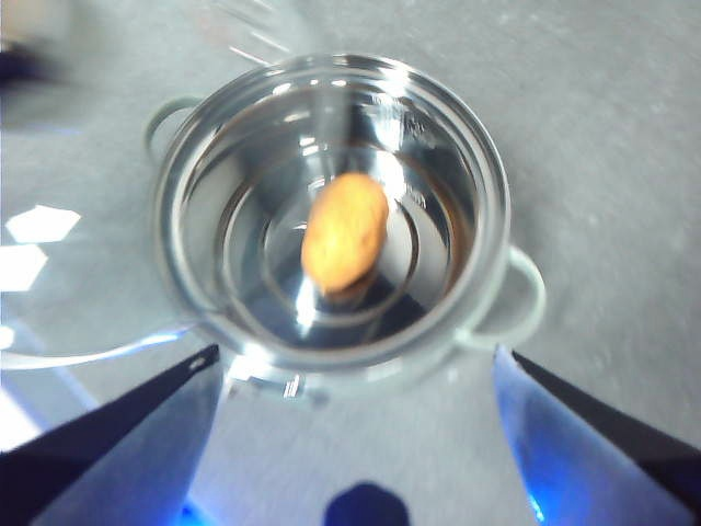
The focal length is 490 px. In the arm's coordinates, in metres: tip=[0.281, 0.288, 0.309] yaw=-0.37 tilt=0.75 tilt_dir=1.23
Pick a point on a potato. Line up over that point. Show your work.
Potato: pixel (343, 233)
Spot straight below the gripper: (363, 425)
Offset right in the image ≈ -0.014 m
Offset up in the image ≈ 0.120 m
Image right, in the arm's axes = (cos(yaw), sin(yaw)) = (cos(-0.37), sin(-0.37)) = (0.932, -0.362)
Image up, in the arm's axes = (-sin(yaw), cos(yaw)) = (0.362, 0.932)
Move = offset right × image right + offset up × image up = -0.014 × (0.932, -0.362) + 0.120 × (0.362, 0.932) = (0.030, 0.117) m
Target = tip + move = (0.281, 0.288) + (0.030, 0.117) = (0.311, 0.405) m
Length of the move = √(0.030² + 0.117²) = 0.121 m
Lined up before moving (within 0.02 m)? 0.121 ≥ 0.02, so no
